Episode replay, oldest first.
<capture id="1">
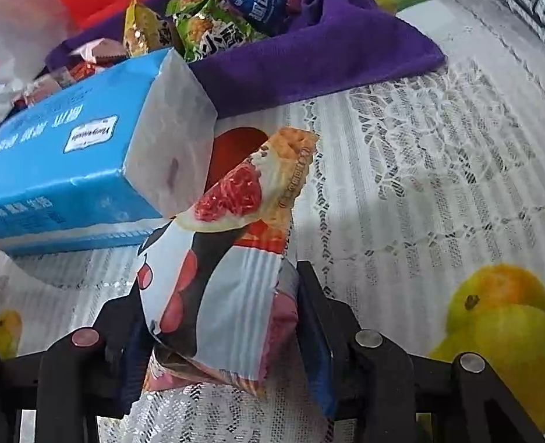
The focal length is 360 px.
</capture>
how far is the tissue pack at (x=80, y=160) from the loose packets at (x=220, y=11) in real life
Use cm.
14.4 centimetres
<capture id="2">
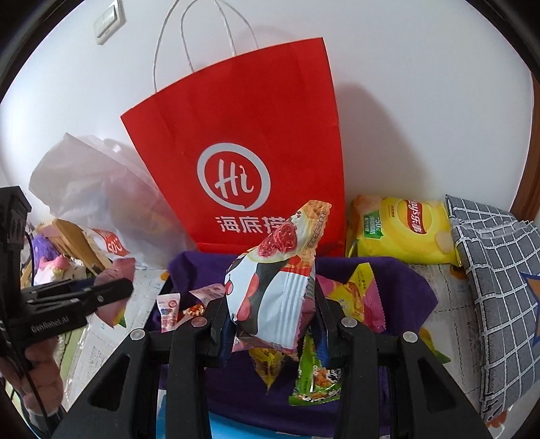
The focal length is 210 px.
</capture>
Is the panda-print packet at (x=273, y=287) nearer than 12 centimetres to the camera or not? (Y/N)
Y
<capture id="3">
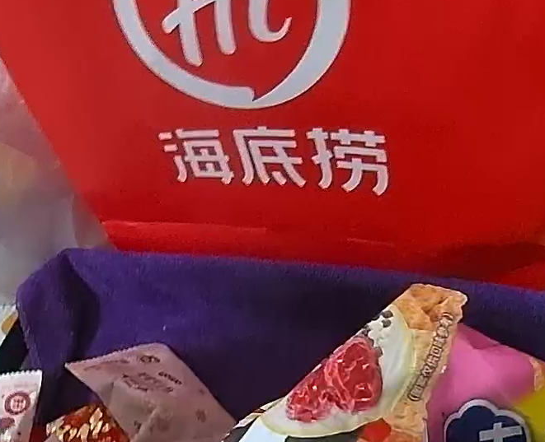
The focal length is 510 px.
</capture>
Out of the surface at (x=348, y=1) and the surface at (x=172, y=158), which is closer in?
The surface at (x=348, y=1)
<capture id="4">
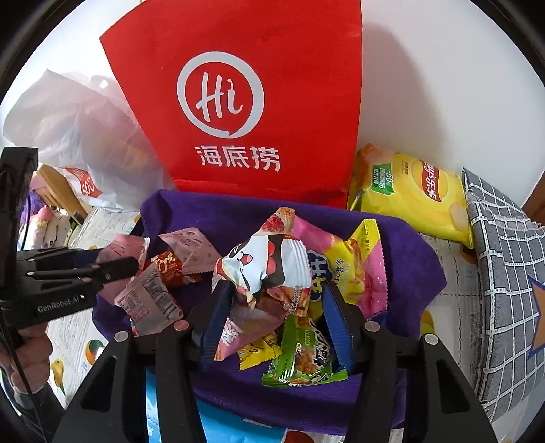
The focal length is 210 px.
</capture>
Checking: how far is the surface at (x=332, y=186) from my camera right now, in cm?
19.0 centimetres
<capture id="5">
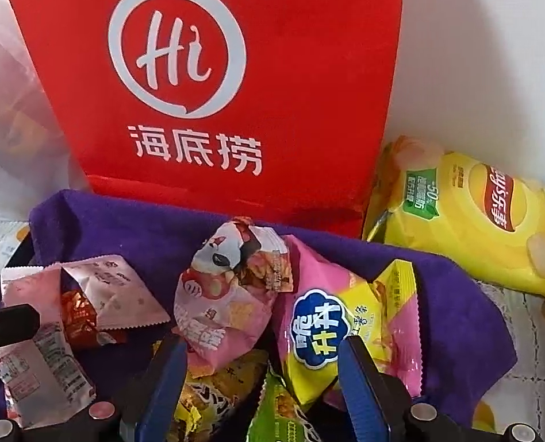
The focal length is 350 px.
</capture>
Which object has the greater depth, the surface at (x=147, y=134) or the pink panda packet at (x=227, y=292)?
The surface at (x=147, y=134)
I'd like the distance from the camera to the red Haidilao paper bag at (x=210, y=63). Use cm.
16.7 centimetres
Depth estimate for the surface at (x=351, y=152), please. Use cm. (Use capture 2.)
28.2 centimetres
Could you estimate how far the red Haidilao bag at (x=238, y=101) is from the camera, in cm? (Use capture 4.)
14.2 centimetres
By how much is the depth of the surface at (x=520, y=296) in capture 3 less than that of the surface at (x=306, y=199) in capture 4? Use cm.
3.5 centimetres
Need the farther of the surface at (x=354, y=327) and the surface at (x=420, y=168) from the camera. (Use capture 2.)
The surface at (x=420, y=168)
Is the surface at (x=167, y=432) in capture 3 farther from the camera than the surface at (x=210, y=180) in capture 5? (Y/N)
N
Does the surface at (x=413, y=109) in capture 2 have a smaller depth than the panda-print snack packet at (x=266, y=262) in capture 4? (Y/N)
N
